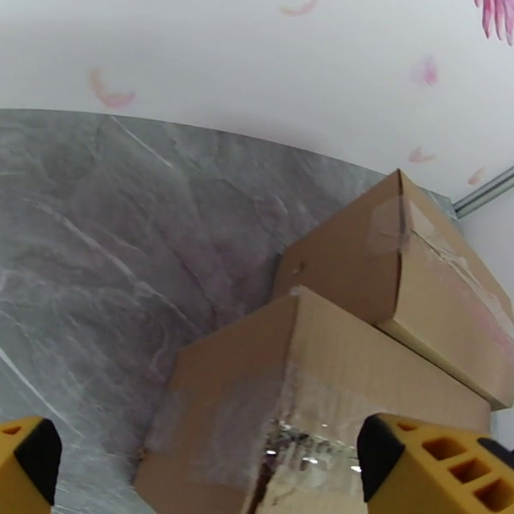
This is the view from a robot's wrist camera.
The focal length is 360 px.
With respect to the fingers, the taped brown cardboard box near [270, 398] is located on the right.
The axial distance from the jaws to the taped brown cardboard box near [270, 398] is 39 mm.
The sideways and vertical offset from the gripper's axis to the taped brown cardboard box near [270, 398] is 22 mm right and 28 mm down.
